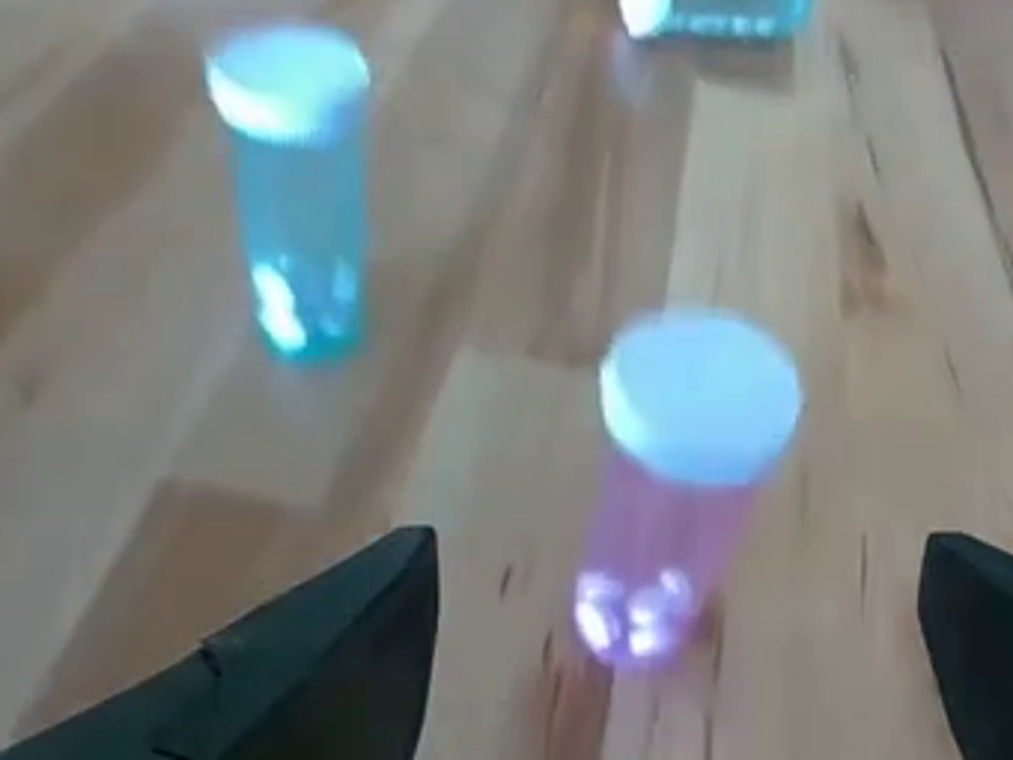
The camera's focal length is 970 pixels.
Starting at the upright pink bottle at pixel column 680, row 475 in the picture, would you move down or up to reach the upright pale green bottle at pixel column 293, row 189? Up.
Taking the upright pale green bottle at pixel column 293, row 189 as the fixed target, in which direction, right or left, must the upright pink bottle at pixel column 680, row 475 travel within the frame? Left.
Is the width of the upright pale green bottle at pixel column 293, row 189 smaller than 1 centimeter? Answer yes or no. No.
